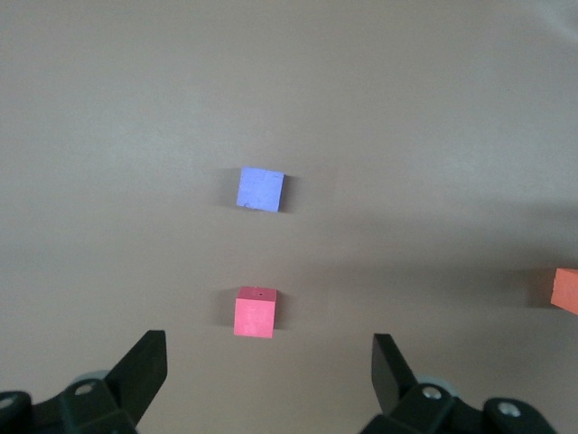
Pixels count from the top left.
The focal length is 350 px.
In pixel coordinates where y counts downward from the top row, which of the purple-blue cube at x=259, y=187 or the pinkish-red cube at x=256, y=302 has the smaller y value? the purple-blue cube
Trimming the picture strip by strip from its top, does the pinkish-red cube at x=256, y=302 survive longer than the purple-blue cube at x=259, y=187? yes
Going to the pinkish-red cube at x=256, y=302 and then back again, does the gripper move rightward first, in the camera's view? no
